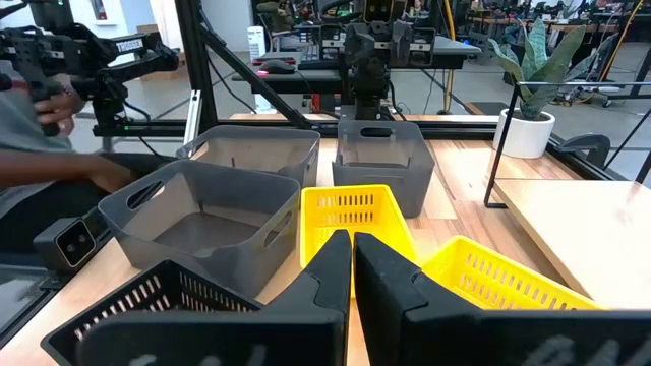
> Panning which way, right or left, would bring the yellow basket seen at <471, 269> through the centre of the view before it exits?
right
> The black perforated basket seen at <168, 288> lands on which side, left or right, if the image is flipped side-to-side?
right
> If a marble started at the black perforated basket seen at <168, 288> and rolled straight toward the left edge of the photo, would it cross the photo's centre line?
no
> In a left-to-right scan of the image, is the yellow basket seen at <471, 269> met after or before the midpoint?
after
